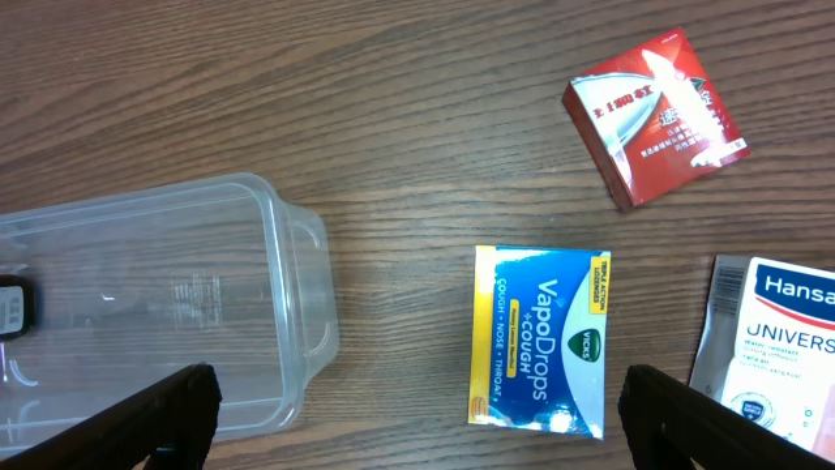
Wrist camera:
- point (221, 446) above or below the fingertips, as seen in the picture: below
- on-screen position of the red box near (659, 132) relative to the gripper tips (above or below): above
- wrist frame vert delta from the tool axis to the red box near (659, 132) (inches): up by 0.9
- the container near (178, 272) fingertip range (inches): 11.9
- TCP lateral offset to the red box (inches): right by 5.7
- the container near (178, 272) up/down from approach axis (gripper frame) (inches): down by 3.7
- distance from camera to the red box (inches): 9.9
